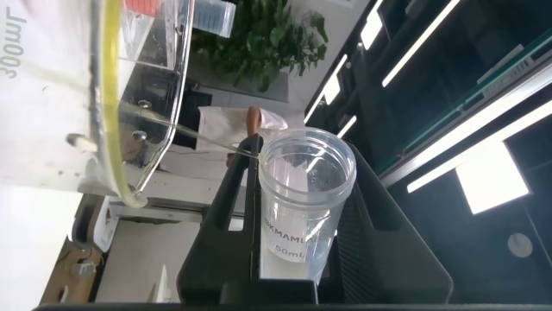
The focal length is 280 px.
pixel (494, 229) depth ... 116 inches
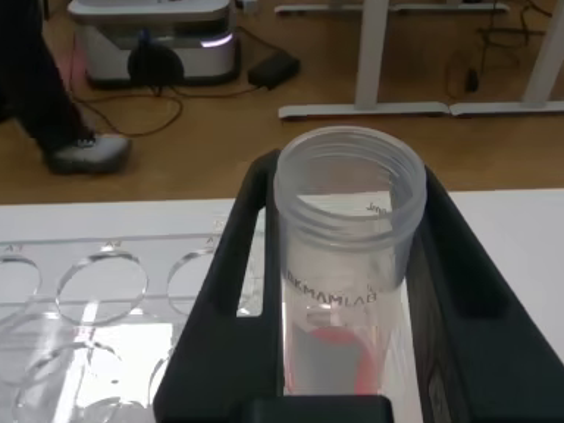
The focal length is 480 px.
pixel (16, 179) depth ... 56 inches
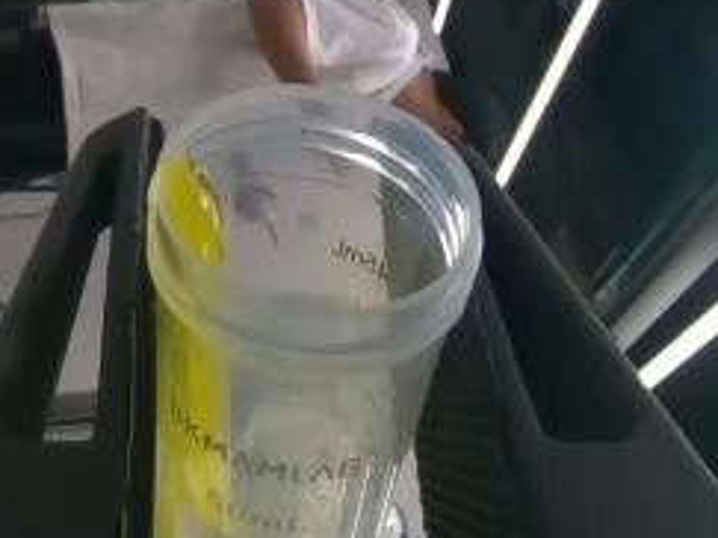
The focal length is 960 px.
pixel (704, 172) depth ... 169 inches
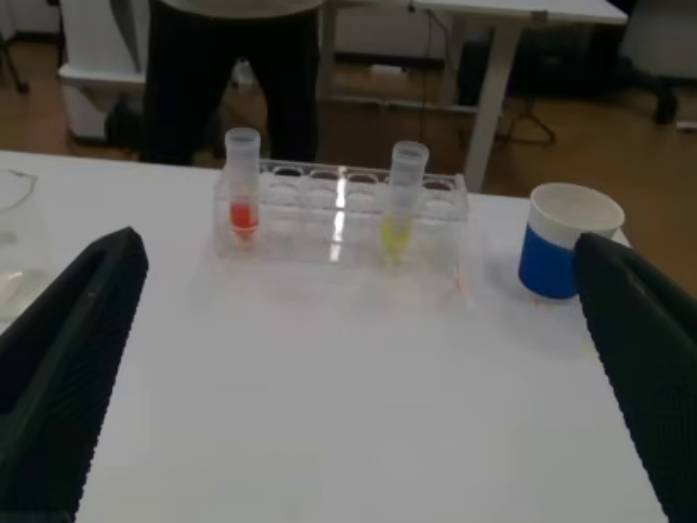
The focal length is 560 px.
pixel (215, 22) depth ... 43 inches
